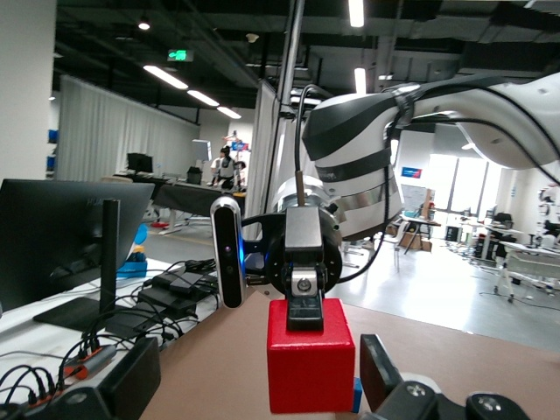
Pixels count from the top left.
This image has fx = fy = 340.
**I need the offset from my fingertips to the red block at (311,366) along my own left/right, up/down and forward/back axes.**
3.2 cm to the right, 6.1 cm down, 8.7 cm forward

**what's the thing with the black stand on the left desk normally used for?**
showing a computer's display

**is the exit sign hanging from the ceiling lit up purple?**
no, the lit sign up there is green.

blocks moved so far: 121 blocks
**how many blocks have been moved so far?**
121 blocks have been moved so far.

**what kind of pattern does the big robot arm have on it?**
it's white with dark bands across it.

